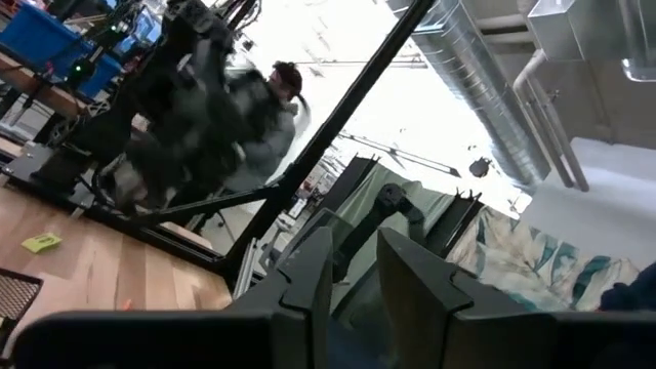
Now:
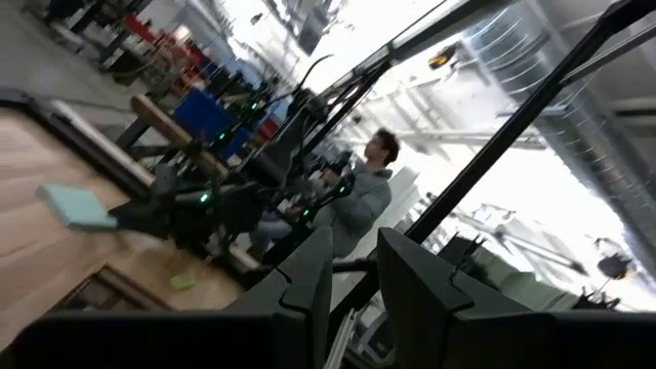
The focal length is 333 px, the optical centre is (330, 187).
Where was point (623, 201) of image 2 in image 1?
[487, 111]
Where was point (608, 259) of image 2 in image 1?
[476, 163]
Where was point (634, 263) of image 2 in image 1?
[493, 163]
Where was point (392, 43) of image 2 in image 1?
out of view
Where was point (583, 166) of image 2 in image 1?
[458, 82]
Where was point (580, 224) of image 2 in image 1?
[456, 135]
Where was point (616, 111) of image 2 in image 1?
[482, 29]
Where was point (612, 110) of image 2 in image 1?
[479, 28]
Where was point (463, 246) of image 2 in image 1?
[363, 164]
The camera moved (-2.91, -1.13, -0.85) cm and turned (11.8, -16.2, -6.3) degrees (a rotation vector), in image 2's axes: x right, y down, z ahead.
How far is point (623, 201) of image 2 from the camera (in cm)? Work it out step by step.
In image 1: (487, 111)
Lens distortion: small
With the camera's turn undone = (487, 111) rotated by (-11.8, 16.2, 6.3) degrees = (624, 200)
Parallax in x = 624 - 623 = 1 px, too small to triangulate
Estimated depth: about 278.2 cm
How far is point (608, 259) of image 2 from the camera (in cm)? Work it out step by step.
In image 1: (476, 163)
Lens distortion: small
With the camera's turn undone = (476, 163) rotated by (-11.8, 16.2, 6.3) degrees = (609, 260)
Parallax in x = 609 - 608 = 1 px, too small to triangulate
Estimated depth: about 341.9 cm
